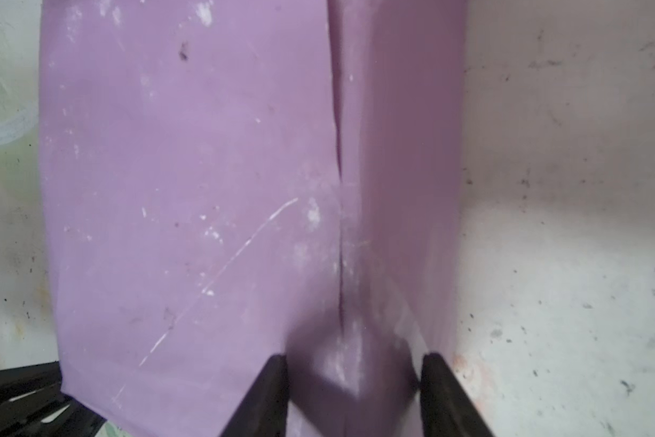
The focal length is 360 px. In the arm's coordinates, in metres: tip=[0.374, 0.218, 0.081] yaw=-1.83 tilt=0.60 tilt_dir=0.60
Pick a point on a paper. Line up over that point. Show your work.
Paper: pixel (253, 20)
Going straight down, the gripper lands at: (351, 375)
Error right in the picture ≈ -0.019 m
Error up in the picture ≈ 0.084 m
Picture right, in the arm's axes = (cos(yaw), sin(yaw)) = (cos(-1.83), sin(-1.83)) = (-0.256, -0.967)
Picture up, in the arm's axes = (-sin(yaw), cos(yaw)) = (0.967, -0.256)
Move = error right × picture right + error up × picture up = -0.019 × (-0.256, -0.967) + 0.084 × (0.967, -0.256) = (0.086, -0.003) m
Goal = tip + move = (0.374, 0.218) + (0.086, -0.003) = (0.460, 0.215) m
Distance to move = √(0.086² + (-0.003)²) = 0.086 m
Lined up to begin with (within 0.02 m)? 0.086 ≥ 0.02, so no
